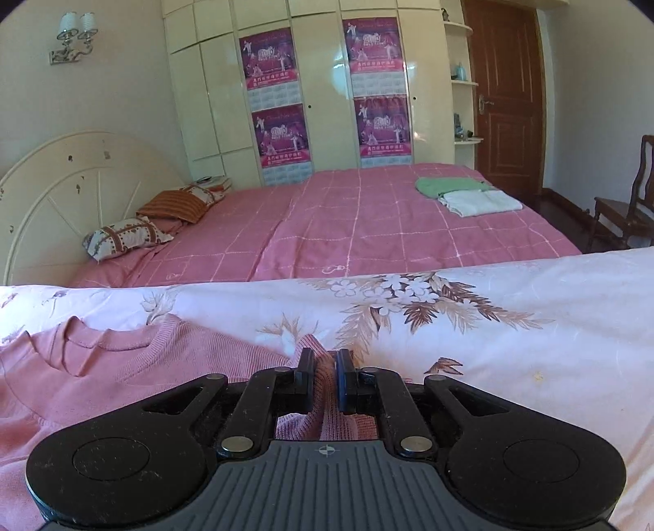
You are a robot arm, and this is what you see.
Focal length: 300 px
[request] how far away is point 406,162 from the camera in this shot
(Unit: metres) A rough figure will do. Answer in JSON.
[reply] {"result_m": 2.07}
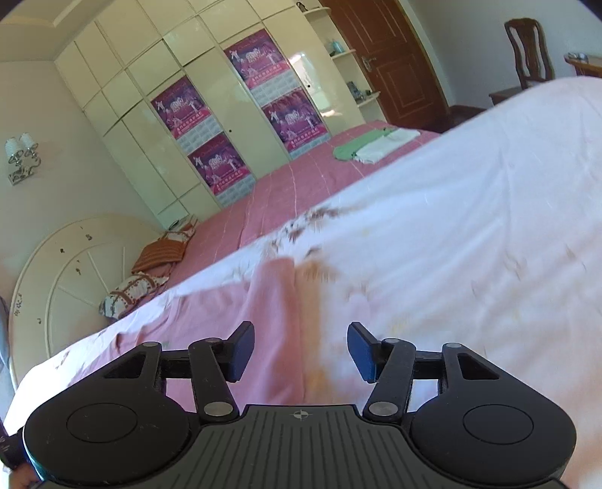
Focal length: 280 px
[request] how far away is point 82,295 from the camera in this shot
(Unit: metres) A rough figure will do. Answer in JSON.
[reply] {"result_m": 1.20}
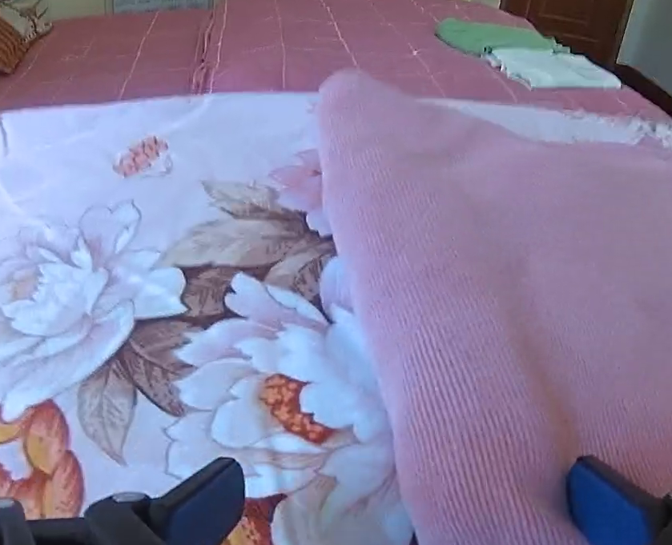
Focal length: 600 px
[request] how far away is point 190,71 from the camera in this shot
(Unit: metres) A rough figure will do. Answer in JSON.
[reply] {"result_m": 1.22}
